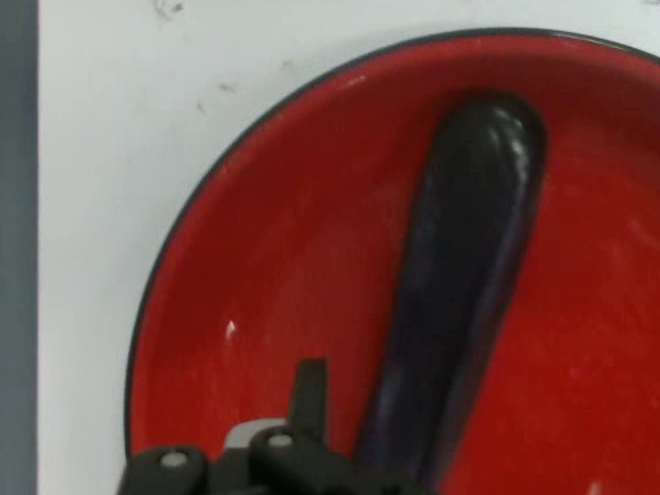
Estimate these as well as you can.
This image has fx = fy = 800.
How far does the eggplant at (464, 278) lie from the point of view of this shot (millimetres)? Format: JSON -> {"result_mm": 258}
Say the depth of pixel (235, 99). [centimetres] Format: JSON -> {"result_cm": 32.4}
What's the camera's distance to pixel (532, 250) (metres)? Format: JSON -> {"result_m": 0.285}
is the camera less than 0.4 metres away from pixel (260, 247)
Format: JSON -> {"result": true}
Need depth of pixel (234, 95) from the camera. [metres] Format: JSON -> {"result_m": 0.324}
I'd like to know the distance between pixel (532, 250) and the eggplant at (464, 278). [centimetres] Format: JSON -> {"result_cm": 4.1}
